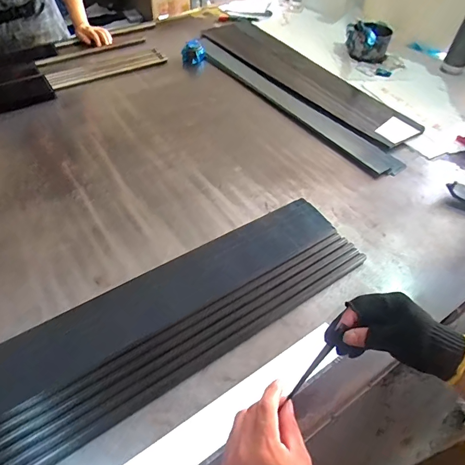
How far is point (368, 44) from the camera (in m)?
1.277
